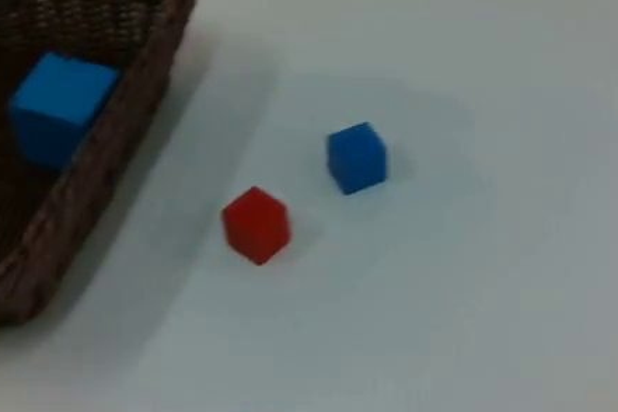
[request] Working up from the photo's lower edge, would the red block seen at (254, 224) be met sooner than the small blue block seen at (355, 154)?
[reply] Yes.
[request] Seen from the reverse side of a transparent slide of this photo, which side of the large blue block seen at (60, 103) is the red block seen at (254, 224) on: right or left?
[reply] Left.
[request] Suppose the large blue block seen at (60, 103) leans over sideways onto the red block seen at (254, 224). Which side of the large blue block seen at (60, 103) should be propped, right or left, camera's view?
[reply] Right.
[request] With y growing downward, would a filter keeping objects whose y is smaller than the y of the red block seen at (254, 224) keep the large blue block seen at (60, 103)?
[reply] Yes.
